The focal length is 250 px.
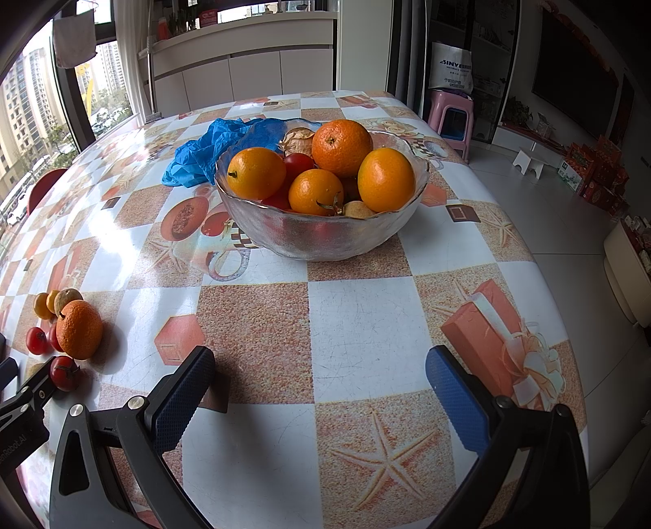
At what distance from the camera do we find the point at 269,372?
0.377ft

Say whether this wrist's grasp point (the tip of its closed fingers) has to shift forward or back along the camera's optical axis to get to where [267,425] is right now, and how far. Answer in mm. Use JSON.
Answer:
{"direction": "back", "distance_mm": 30}

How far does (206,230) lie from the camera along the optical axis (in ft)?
0.57

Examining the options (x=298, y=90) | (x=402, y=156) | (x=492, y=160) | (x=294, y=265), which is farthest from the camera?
(x=492, y=160)

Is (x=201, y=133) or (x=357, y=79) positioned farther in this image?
(x=357, y=79)

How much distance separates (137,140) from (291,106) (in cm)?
30.6

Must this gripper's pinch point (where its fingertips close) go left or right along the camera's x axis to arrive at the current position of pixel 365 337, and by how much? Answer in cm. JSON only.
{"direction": "right", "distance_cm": 2.3}

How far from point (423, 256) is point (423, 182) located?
5.1 cm

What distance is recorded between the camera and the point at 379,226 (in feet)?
0.39

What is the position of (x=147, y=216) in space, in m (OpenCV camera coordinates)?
(-0.159, -0.055, 0.187)

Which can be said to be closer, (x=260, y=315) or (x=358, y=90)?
(x=260, y=315)

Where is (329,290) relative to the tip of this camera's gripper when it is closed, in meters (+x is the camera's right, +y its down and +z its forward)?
(0.004, -0.029, 0.014)

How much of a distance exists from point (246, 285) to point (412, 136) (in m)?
0.28

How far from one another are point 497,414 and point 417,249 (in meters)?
0.12

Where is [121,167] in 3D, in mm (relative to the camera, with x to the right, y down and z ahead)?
(-304, -167, 266)

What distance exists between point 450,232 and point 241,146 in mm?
166

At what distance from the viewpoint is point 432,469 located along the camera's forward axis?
8.2cm

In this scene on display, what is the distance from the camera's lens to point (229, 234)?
17.0 cm

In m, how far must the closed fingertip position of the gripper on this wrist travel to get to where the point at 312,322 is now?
0.01

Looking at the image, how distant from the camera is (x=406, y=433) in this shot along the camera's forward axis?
0.313 ft

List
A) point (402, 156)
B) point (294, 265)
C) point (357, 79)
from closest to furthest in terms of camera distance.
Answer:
point (402, 156), point (294, 265), point (357, 79)

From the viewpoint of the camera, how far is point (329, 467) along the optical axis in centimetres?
8.7

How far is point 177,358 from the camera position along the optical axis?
115 mm

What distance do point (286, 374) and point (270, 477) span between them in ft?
0.17

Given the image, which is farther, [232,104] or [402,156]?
[232,104]

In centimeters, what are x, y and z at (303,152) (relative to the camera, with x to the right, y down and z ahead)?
(-1.2, -9.0, 16.7)

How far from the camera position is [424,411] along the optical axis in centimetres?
10.1
